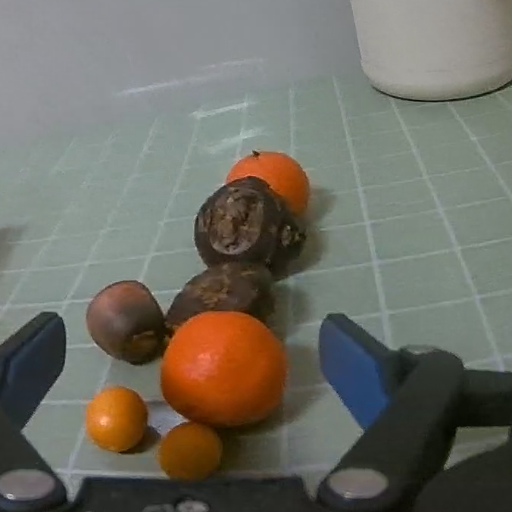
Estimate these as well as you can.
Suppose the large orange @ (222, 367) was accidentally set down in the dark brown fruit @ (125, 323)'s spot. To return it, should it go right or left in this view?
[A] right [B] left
[A]
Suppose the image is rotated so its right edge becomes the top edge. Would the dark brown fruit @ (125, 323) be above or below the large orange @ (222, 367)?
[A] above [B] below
[B]
